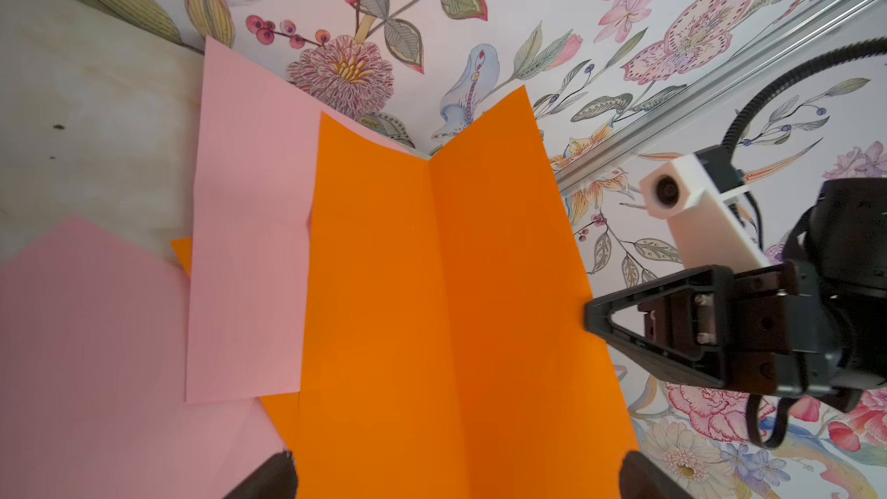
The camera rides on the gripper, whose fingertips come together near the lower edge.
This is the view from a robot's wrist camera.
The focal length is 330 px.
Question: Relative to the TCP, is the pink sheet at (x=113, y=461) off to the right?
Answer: no

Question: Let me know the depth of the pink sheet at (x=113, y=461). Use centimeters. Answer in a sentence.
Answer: I'd estimate 12.5 centimeters.

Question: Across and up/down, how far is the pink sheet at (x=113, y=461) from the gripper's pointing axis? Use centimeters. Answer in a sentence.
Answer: Move 13.1 centimeters left and 2.4 centimeters down.

